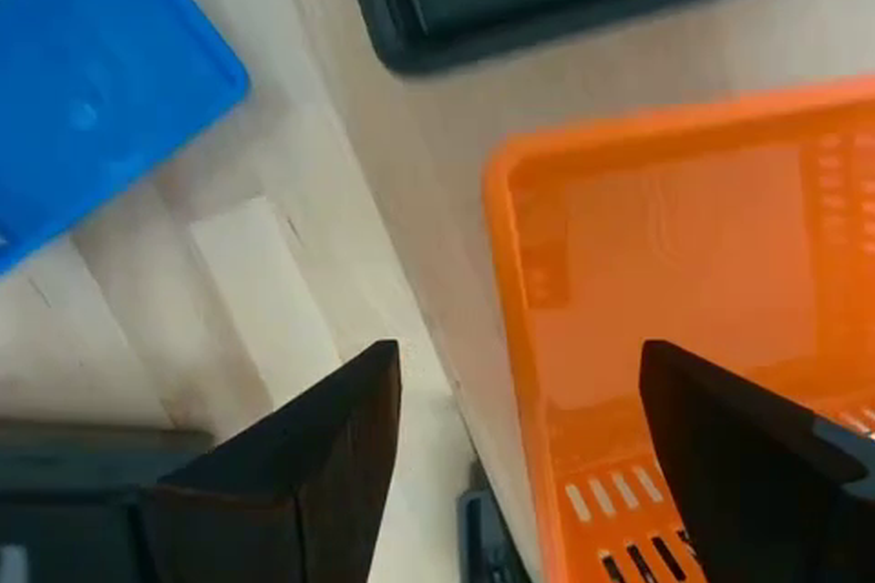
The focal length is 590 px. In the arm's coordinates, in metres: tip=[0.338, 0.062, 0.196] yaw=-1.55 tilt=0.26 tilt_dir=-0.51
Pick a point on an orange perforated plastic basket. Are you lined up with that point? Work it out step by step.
Orange perforated plastic basket: at (770, 314)
Where the gripper would land: (481, 295)
Gap right in the picture: about 0.095 m
Gap up in the picture: about -0.010 m
Picture right, in the arm's axes = (cos(yaw), sin(yaw)) = (cos(-1.55), sin(-1.55)) = (0.021, -1.000)
Picture up, in the arm's axes = (-sin(yaw), cos(yaw)) = (1.000, 0.021)
Move = gap right * picture right + gap up * picture up = 0.095 * (0.021, -1.000) + (-0.010) * (1.000, 0.021) = (-0.008, -0.095) m
Target = tip + move = (0.338, 0.062) + (-0.008, -0.095) = (0.330, -0.033) m
Length of the move = sqrt((-0.008)^2 + (-0.095)^2) = 0.095 m
Lined up (within 0.02 m)? 0.095 >= 0.02, so no
